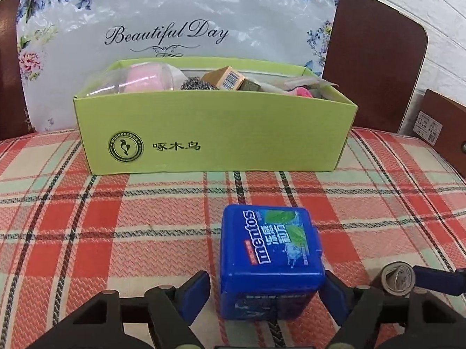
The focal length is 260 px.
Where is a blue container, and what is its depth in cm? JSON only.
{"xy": [272, 269], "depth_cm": 11.8}
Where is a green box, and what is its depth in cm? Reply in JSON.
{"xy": [241, 130], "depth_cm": 23.5}
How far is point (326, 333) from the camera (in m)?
0.159
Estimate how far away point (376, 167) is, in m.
0.335
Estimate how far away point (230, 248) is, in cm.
12.2
